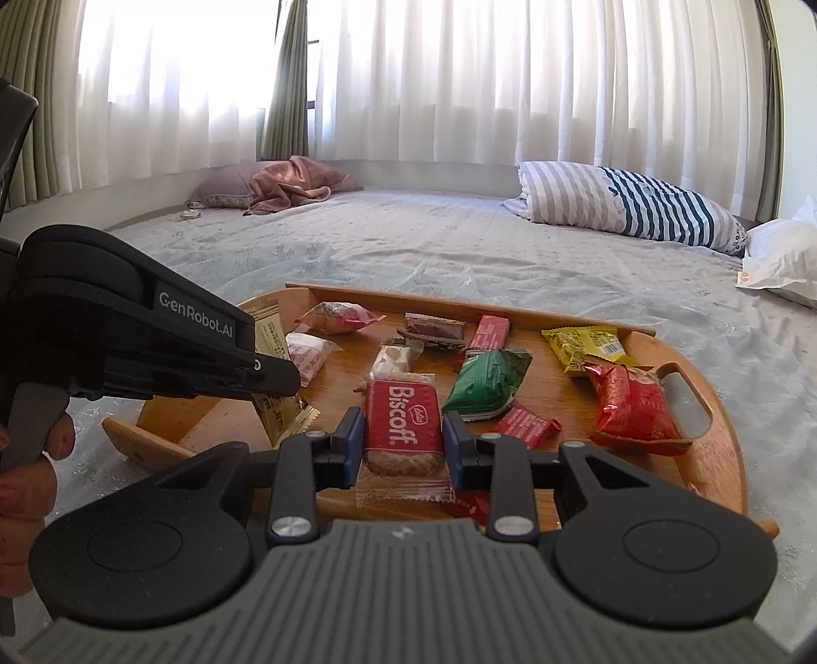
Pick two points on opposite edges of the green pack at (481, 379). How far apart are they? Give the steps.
True size: about 4.0 cm
Endpoints: (459, 369), (515, 395)
Size in the image = sqrt((515 - 459)^2 + (395 - 369)^2) = 62 px
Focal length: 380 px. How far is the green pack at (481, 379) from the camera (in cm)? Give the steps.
Distance = focal length * true size / size in the image = 380 * 4.0 / 62 = 24.5 cm
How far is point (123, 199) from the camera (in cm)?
91.1
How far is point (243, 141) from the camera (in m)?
1.339
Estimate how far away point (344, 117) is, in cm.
158.1
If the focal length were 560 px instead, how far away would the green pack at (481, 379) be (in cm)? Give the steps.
Distance = focal length * true size / size in the image = 560 * 4.0 / 62 = 36.1 cm
